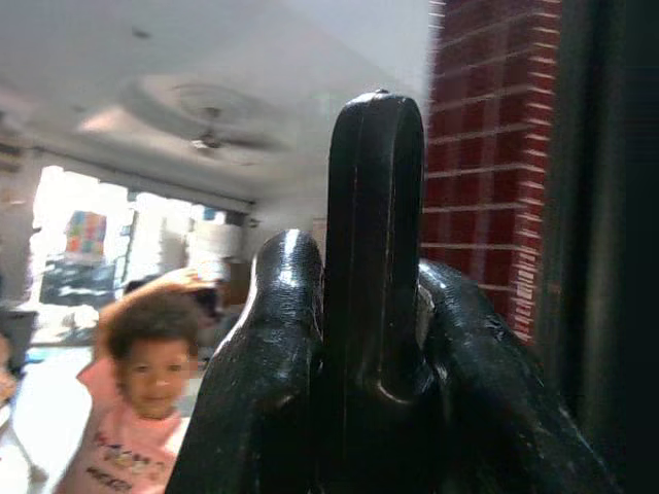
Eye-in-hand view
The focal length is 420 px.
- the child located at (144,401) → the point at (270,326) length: 94.7 cm
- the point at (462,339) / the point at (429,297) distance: 1.2 cm
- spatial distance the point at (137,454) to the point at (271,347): 102.0 cm
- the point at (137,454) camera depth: 89.1 cm
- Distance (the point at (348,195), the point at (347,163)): 0.6 cm
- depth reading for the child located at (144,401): 87.1 cm
